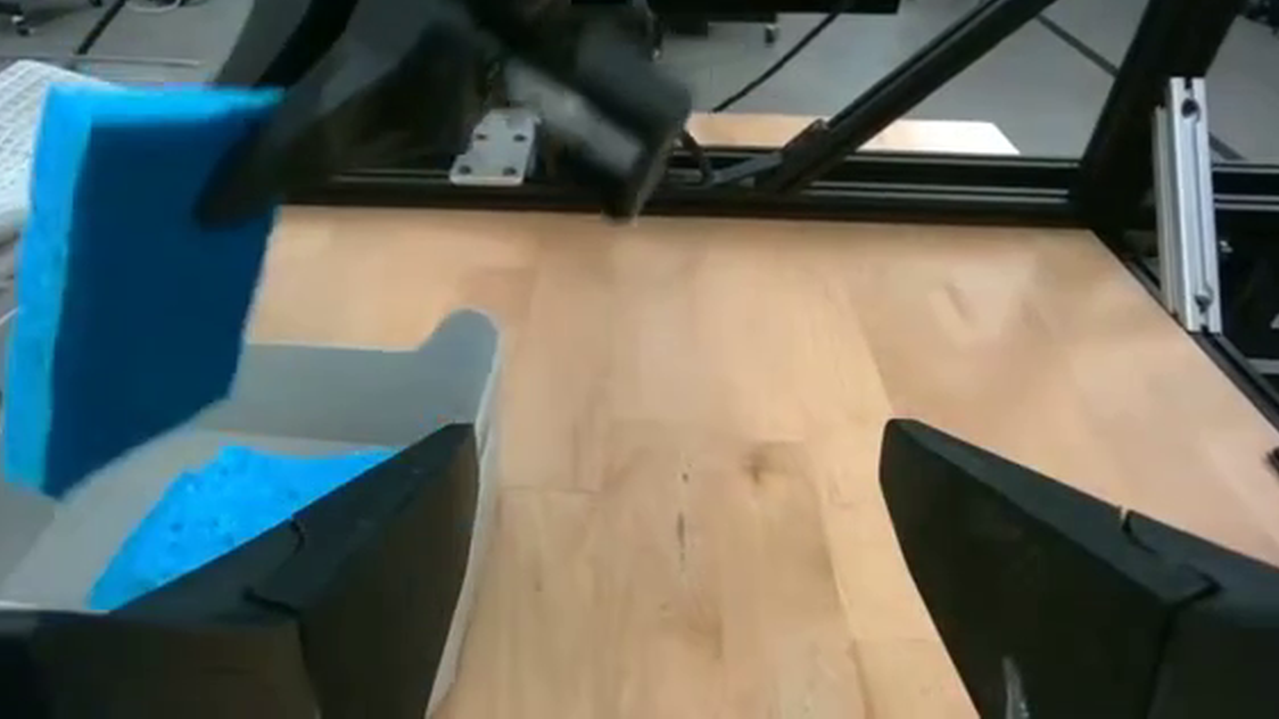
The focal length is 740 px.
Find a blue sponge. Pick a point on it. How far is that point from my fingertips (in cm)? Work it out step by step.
Where the fingertips would meet: at (675, 446), depth ≈ 11.0 cm
Blue sponge: at (137, 283), depth ≈ 17.0 cm
Ahead = object depth - fingertip depth = 17.0 - 11.0 = 6.0 cm
Right of the fingertips ≈ -12.0 cm
Down from the fingertips ≈ -2.7 cm
Total distance = √(ahead² + right² + down²) = √(6.0² + (-12.0)² + (-2.7)²) = 13.7 cm
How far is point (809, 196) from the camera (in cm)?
50.1
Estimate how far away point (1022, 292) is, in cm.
44.4
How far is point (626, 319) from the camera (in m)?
0.416
